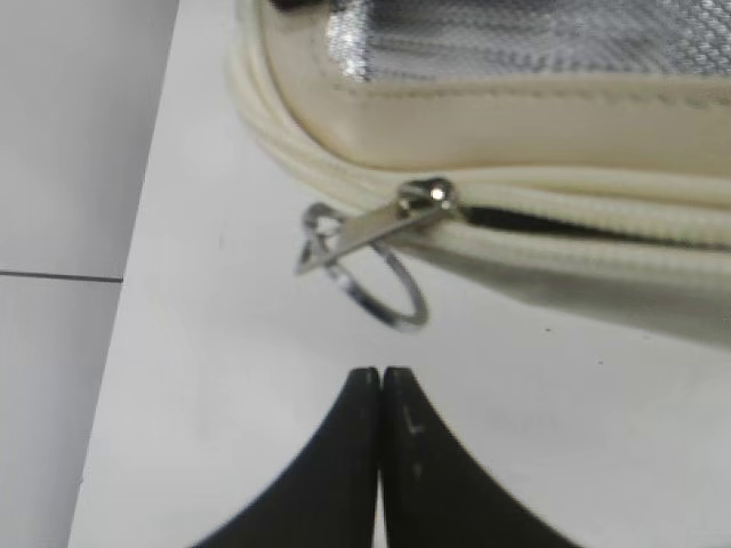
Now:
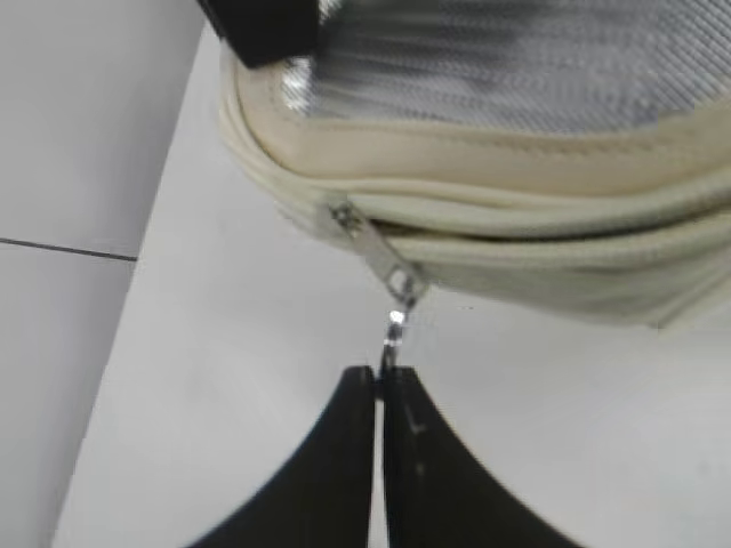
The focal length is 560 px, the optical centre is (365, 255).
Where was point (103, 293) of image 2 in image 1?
[89, 320]
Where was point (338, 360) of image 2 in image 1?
hidden
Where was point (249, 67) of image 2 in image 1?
[282, 11]
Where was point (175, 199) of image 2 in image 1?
[163, 208]
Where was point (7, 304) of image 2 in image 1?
out of view
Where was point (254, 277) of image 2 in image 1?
[263, 292]
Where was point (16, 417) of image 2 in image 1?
out of view
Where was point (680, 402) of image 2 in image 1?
out of view
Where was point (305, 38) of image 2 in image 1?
out of view
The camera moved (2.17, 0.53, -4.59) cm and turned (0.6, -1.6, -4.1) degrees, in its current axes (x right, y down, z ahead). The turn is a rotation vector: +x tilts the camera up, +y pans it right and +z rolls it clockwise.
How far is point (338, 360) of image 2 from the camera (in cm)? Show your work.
In image 1: hidden, so can't triangulate
Estimated depth ≈ 30.1 cm
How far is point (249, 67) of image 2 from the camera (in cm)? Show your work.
In image 1: (282, 11)
Lens distortion: small
Corrected for the turn = (282, 11) rotated by (-0.6, 1.6, 4.1) degrees = (316, 14)
Shift in x = 316 − 249 = 67 px
Pixels from centre = 316 − 365 = -49 px
Depth = (focal length × move right − pixels from centre × move ahead) ÷ shift = (560 × 2.17 − (-49) × (-4.59)) ÷ 67 = (1215.2 − 224.91) ÷ 67 = 990.29 ÷ 67 = 14.8 cm
